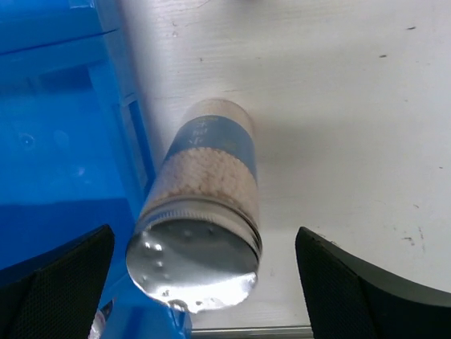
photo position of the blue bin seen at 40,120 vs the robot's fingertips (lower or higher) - higher
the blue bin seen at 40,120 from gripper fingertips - 8 inches
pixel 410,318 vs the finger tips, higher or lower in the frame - lower
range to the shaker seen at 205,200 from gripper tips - 1 inch
